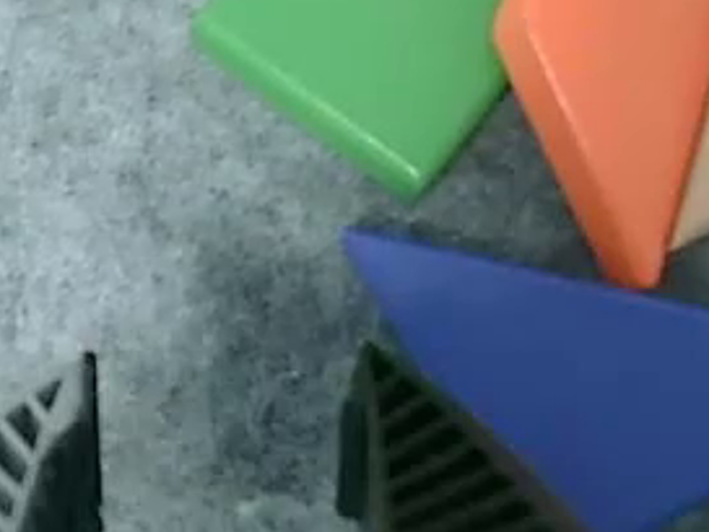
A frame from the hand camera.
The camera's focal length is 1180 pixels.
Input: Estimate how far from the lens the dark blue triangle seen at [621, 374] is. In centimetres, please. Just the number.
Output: 12.8
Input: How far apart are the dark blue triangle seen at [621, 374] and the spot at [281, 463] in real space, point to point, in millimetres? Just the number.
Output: 40
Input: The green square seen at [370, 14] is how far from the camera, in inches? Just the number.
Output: 5.3
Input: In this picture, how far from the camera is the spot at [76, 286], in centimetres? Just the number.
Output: 14.5
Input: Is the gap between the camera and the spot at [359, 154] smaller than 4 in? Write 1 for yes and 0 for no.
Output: 0
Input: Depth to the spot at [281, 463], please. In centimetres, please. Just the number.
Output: 14.0
